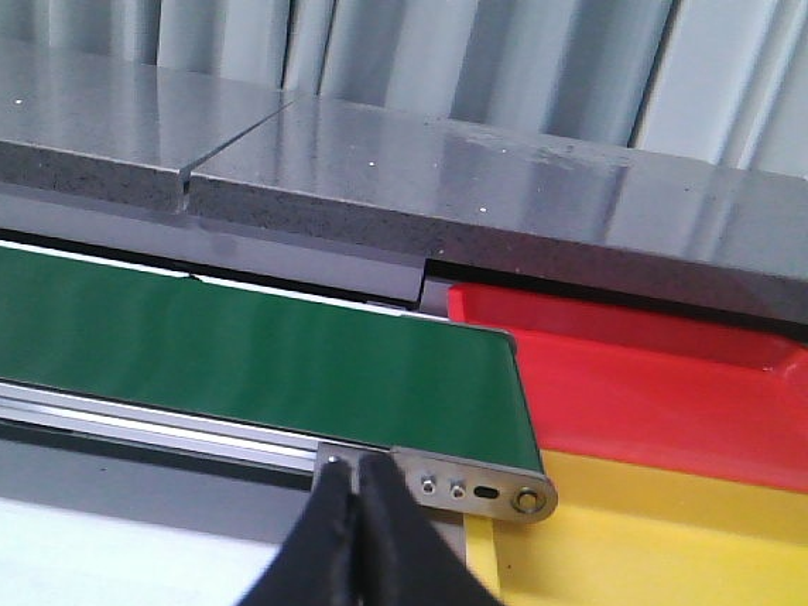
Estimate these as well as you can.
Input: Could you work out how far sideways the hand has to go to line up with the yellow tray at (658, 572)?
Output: Right 16.1 cm.
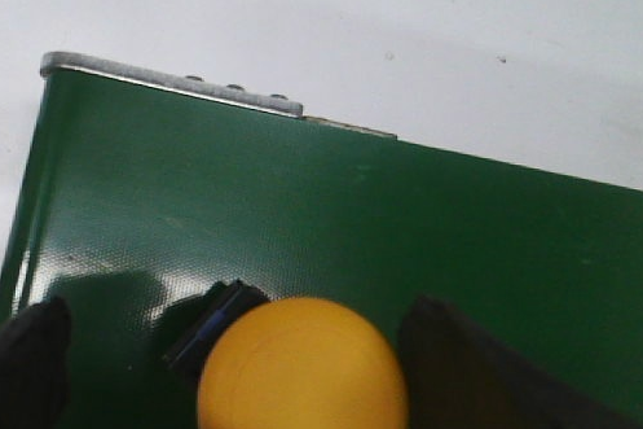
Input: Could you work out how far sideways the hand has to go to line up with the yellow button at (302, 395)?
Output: Right 1.2 cm.
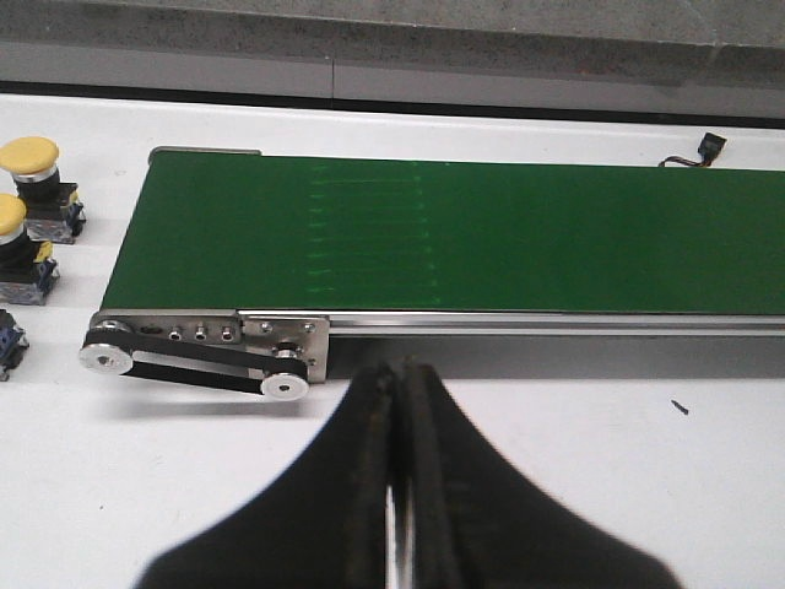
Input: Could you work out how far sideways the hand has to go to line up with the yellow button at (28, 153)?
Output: Left 24.4 cm.
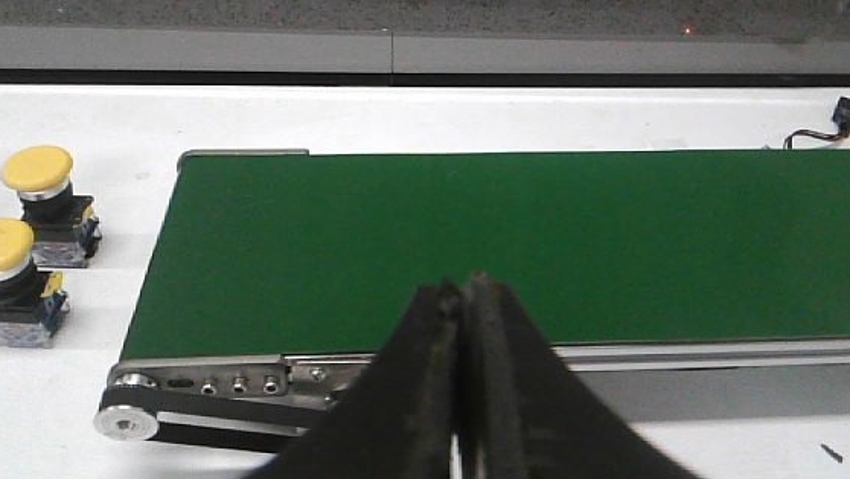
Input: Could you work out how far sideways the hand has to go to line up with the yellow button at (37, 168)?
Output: Left 24.0 cm.
